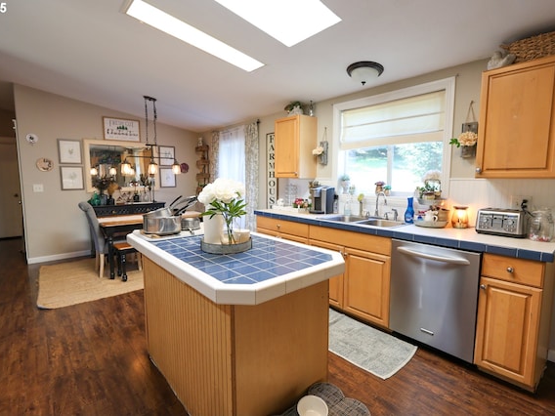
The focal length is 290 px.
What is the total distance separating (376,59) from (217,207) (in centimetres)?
189

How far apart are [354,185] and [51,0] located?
3150 millimetres

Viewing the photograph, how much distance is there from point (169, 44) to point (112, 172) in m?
3.30

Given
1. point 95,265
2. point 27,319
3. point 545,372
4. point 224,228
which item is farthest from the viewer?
point 95,265

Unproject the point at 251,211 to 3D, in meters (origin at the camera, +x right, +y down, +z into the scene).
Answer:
(-0.43, 0.06, 4.75)

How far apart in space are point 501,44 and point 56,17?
349 cm

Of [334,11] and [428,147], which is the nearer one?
[334,11]

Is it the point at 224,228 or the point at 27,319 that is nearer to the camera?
the point at 224,228

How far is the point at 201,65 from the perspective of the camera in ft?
9.63

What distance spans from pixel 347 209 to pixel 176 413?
2391 millimetres

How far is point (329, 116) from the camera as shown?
11.2 feet

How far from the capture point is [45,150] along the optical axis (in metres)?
4.50

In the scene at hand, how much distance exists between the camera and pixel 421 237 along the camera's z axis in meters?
2.08

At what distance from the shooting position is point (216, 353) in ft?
4.06

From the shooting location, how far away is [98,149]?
497cm

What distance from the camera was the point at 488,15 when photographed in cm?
175

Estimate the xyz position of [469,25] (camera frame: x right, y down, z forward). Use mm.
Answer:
(1234, -1172, 1864)

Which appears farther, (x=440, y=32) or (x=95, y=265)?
(x=95, y=265)

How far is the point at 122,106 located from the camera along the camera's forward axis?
192 inches

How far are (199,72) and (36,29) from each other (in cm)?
150

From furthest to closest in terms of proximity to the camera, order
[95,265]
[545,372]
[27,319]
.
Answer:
[95,265]
[27,319]
[545,372]

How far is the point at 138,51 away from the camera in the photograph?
2.81m

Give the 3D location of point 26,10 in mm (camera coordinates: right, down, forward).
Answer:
(-2093, -1650, 2377)
